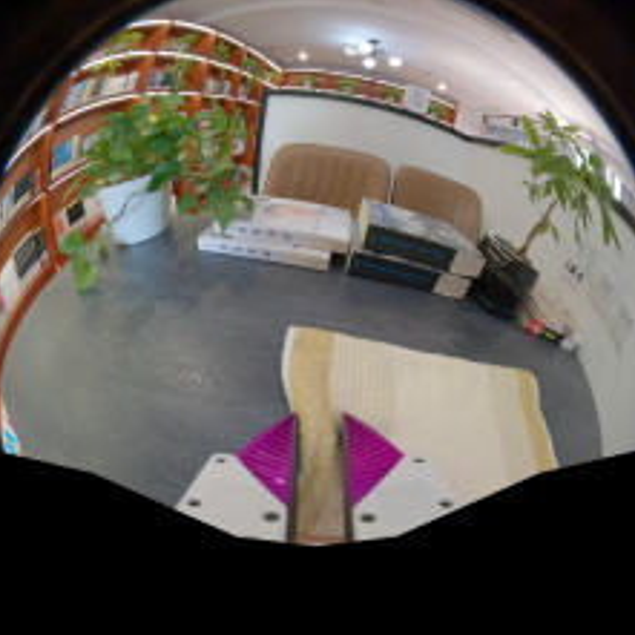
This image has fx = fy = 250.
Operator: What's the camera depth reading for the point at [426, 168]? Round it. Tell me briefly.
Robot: About 110 cm.
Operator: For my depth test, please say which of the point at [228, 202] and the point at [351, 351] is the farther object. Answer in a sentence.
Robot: The point at [228, 202] is more distant.
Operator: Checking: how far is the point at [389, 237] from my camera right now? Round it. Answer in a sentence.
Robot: The camera is 33 cm from the point at [389, 237].
